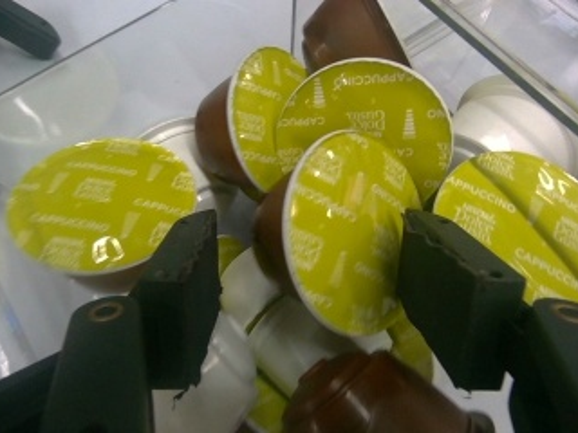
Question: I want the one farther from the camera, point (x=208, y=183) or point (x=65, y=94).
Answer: point (x=65, y=94)

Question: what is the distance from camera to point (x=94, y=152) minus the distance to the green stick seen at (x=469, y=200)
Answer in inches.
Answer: not in frame

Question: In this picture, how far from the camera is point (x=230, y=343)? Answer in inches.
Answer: 4.0in

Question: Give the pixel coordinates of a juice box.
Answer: juice box not visible

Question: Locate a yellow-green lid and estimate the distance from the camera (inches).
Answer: (x=340, y=231), 3.5in

